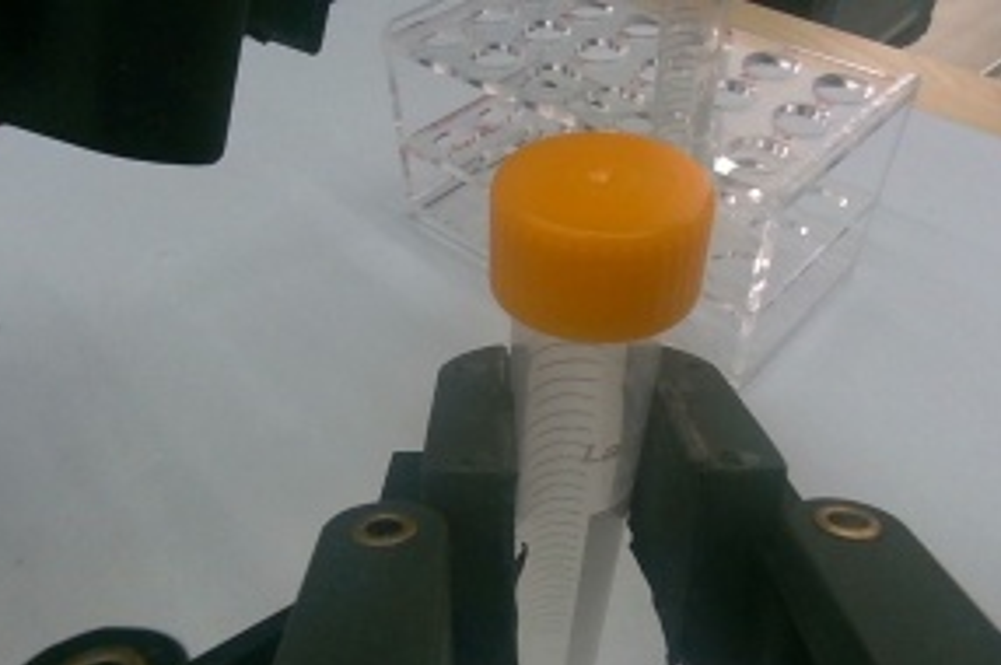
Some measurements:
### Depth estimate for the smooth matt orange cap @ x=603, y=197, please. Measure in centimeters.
~6cm

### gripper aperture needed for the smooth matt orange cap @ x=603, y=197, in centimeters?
~2cm

